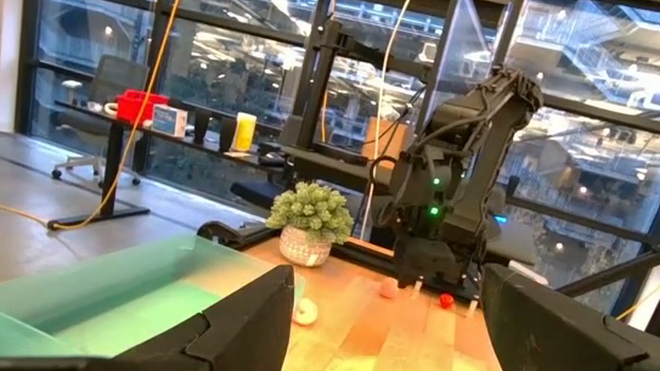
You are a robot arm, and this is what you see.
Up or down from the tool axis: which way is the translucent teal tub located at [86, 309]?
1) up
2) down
2
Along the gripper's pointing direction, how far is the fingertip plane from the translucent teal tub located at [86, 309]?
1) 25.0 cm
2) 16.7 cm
1
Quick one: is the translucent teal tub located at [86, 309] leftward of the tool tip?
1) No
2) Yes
2
